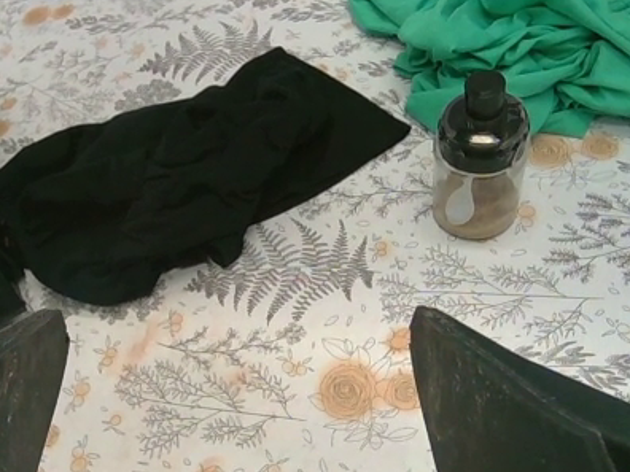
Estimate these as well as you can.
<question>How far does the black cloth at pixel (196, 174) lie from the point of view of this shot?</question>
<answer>50.4 centimeters</answer>
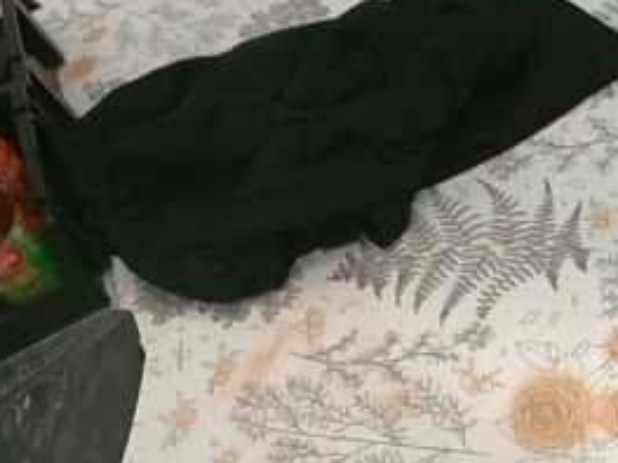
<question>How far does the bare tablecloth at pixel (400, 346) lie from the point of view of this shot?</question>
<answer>52.1 centimeters</answer>
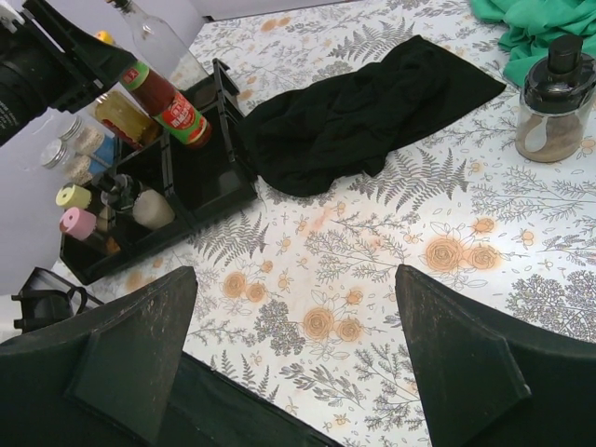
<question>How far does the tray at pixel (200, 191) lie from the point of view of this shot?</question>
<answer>64.3 centimeters</answer>
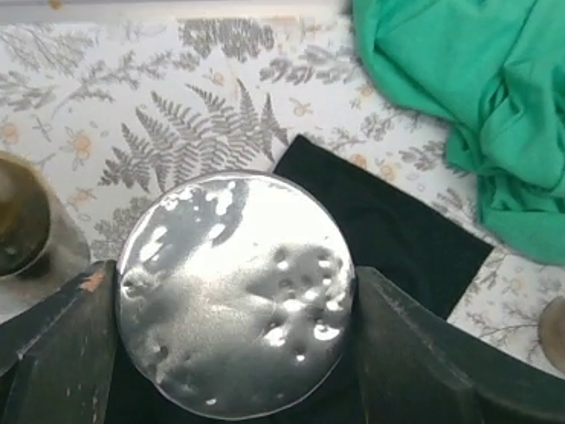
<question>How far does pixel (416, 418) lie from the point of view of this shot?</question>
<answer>9.8 centimeters</answer>
